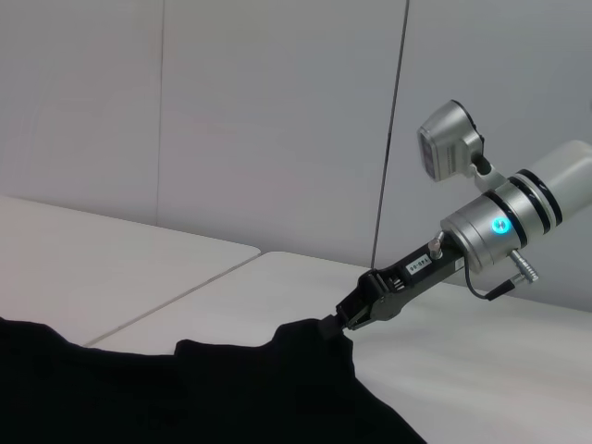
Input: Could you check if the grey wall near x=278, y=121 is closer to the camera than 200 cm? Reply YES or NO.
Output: YES
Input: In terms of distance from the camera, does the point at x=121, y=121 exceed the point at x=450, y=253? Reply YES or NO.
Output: YES
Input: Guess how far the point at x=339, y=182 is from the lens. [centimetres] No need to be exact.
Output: about 85 cm
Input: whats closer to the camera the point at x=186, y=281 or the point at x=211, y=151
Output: the point at x=186, y=281
